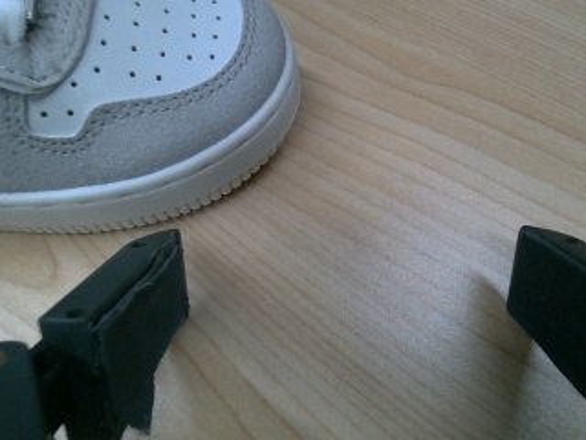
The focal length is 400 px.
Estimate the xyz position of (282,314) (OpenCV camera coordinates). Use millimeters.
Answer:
(-2, 24, 101)

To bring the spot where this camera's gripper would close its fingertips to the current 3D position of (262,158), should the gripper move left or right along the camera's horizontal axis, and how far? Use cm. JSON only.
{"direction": "left", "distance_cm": 2.3}

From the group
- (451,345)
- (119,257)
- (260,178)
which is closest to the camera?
(119,257)

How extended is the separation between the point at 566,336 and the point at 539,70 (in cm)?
10.9

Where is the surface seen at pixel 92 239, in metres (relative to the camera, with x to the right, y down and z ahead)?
(-0.056, 0.005, 0.114)

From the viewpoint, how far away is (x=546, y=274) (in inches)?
2.94

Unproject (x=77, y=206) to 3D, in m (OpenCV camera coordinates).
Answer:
(-0.052, -0.003, 0.100)

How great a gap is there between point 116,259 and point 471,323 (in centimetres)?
8.2

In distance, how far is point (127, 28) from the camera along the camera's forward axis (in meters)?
0.094

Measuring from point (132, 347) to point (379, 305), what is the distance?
0.060 m

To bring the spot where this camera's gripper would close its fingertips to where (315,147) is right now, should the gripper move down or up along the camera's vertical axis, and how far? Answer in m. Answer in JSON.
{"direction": "up", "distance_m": 0.029}

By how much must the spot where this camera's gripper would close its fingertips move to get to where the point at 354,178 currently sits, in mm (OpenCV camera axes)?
(4, -19, 8)

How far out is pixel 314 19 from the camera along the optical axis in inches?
6.22

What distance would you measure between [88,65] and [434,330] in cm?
10.1

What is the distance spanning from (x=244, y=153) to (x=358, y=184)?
0.035m

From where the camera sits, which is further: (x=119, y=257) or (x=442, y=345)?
(x=442, y=345)

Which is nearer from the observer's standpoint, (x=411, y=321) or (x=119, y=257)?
(x=119, y=257)

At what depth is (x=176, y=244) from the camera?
0.082 m

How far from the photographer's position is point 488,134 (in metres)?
0.126

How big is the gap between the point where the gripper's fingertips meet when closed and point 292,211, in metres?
0.018

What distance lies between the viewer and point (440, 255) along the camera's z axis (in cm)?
10.6

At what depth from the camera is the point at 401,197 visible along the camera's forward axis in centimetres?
11.6

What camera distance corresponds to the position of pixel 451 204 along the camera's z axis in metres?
0.114

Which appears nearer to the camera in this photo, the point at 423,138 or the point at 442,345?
the point at 442,345

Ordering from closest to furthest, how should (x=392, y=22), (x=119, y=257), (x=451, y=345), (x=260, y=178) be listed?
1. (x=119, y=257)
2. (x=451, y=345)
3. (x=260, y=178)
4. (x=392, y=22)

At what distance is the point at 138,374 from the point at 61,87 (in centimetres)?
6.4

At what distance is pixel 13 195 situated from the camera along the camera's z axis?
0.315 ft
